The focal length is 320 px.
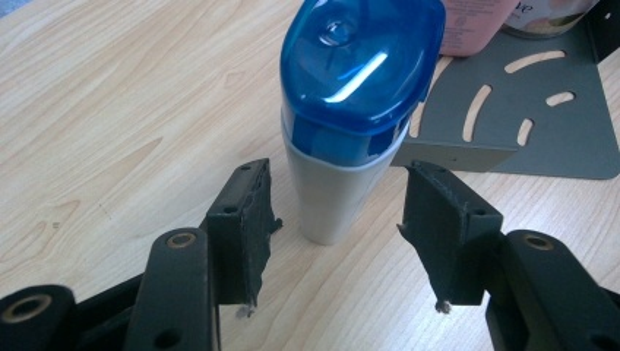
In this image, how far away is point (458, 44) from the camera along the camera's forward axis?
0.797ft

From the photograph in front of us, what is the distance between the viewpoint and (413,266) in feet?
0.69

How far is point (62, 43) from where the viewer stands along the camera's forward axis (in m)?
0.27

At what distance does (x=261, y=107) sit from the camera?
0.819ft

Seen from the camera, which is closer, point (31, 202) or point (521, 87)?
point (31, 202)

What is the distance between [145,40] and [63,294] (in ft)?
0.90

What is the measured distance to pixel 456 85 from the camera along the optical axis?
0.836ft

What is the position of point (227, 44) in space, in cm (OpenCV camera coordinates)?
(-7.1, -11.2, 27.0)

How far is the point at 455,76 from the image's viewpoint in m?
0.26

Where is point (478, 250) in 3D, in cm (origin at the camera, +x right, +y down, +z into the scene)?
(4.0, 1.8, 7.6)

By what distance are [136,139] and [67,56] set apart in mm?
107

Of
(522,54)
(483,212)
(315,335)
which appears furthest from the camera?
(522,54)

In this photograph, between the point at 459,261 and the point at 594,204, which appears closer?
the point at 459,261

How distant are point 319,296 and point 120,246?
13.9 centimetres

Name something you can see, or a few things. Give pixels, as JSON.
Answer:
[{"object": "blue-capped bottle", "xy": [351, 110]}]

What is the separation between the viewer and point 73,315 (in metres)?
0.06

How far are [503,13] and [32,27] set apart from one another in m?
0.38

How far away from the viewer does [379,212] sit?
0.729ft
